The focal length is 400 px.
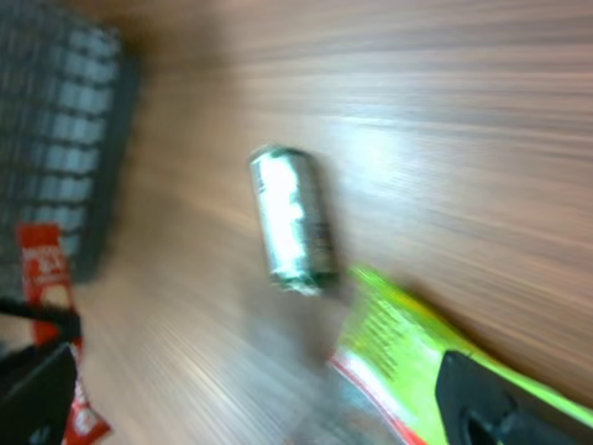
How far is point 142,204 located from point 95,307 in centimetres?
16.9

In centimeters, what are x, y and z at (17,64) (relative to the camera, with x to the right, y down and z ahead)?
(-27.7, -15.7, 36.9)

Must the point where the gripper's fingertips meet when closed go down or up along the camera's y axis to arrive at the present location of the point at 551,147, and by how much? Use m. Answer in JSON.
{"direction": "up", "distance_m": 0.071}

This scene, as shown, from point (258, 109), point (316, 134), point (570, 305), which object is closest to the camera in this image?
point (570, 305)

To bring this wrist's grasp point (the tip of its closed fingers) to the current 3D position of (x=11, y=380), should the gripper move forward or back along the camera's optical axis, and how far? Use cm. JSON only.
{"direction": "back", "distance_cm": 2.6}

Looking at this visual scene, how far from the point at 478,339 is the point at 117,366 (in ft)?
1.330

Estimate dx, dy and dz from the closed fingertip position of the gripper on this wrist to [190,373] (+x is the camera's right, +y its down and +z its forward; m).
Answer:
(-0.089, 0.108, 0.273)

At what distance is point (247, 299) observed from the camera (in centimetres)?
32.9

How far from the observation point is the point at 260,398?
30.9 centimetres

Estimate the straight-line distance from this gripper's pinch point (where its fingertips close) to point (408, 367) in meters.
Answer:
0.141

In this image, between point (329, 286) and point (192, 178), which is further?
point (192, 178)

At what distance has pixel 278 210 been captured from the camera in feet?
0.896

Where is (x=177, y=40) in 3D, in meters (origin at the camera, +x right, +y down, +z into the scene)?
(-0.136, -0.207, 0.441)

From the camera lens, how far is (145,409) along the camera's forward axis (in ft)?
1.350

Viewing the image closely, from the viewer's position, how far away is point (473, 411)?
0.273ft

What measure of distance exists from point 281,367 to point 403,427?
109 mm

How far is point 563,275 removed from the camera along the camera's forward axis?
0.198m

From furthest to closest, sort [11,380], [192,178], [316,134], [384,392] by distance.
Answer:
[192,178], [316,134], [384,392], [11,380]

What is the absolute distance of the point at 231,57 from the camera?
374mm

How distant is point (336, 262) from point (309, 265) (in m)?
0.027

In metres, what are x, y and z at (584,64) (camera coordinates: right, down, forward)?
(0.135, -0.074, 0.202)

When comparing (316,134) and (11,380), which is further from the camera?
(316,134)

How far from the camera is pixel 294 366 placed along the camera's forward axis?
0.291 metres

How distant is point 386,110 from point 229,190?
15.6 cm

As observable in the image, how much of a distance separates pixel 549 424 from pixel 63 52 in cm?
48.9

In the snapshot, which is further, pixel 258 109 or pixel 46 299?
pixel 258 109

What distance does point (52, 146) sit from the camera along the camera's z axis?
1.371 ft
